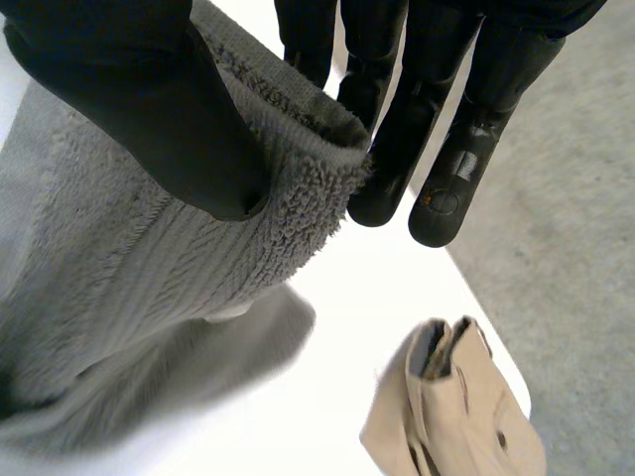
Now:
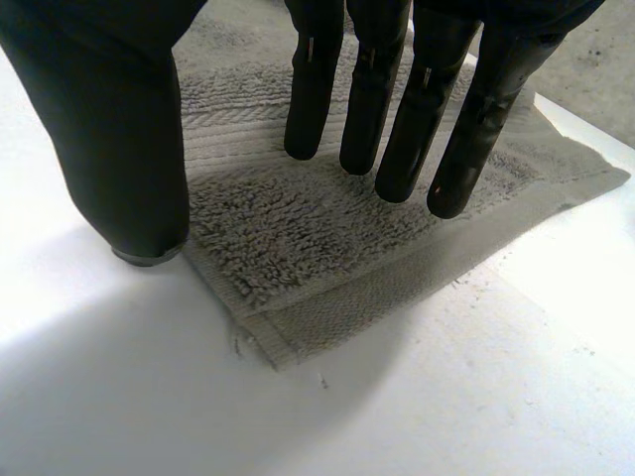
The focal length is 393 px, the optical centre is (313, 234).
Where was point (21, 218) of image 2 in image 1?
out of view
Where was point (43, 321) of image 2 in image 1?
out of view
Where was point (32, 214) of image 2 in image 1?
out of view
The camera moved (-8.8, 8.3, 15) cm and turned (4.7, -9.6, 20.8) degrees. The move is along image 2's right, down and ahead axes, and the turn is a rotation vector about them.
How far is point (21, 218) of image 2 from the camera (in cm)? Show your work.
Match in image 1: out of view, so can't triangulate
Depth by eye ≈ 10.6 cm
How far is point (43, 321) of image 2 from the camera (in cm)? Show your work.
Match in image 1: out of view, so can't triangulate
Depth by eye ≈ 8.9 cm
